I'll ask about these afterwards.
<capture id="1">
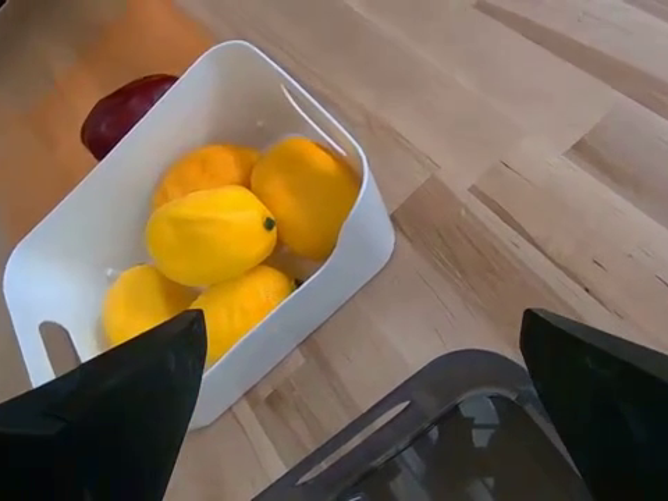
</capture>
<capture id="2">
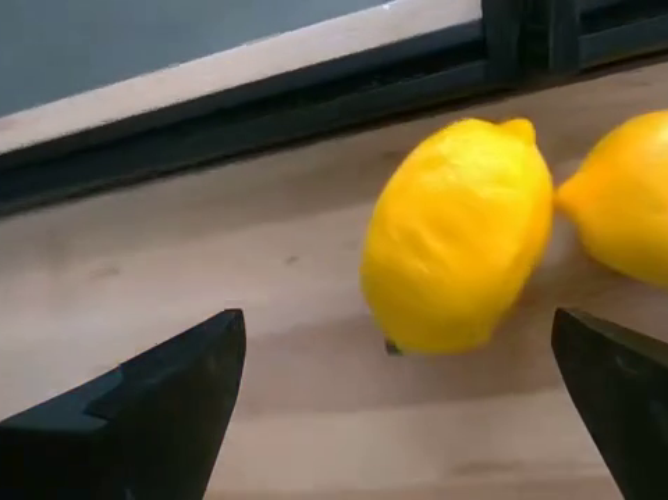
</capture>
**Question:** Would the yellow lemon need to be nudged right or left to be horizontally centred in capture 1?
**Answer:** Right

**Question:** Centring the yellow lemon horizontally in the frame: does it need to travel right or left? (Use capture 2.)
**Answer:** Left

